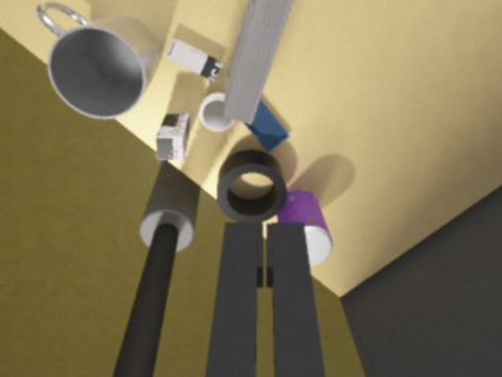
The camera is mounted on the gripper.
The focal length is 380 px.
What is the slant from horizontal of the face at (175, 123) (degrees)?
90 deg.

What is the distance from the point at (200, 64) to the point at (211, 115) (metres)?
0.079 m.

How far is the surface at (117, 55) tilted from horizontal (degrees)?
0 deg.

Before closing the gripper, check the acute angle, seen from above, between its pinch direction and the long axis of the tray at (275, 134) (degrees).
53 deg.

